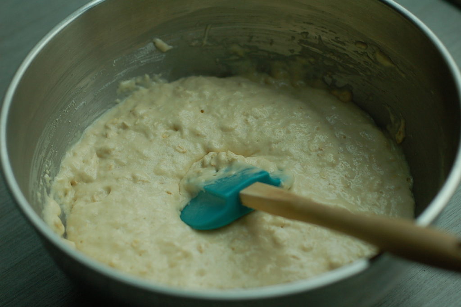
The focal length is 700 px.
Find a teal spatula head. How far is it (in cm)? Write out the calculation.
Pixel: (223, 199)
Edge pixels: (186, 223), (266, 171)
Span in the image = sqrt((266 - 186)**2 + (223 - 171)**2) = 95 px
Physical span ~ 5.2 cm
Depth = focal length * physical span / span in the image = 700 * 5.2 / 95 = 38.3 cm
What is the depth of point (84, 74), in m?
0.426
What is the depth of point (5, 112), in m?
0.347
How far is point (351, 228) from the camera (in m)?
0.301
